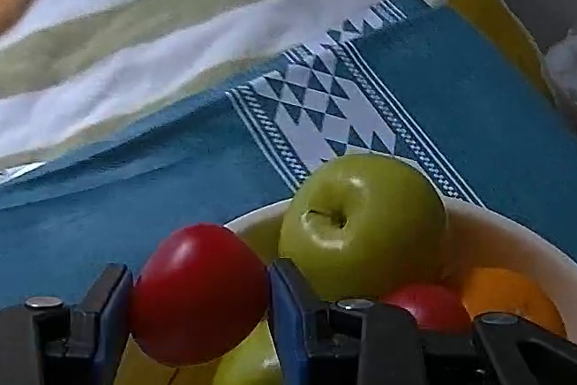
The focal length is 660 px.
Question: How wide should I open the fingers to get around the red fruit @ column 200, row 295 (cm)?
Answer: 3.3 cm

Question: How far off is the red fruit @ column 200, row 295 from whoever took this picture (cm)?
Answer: 13.3 cm

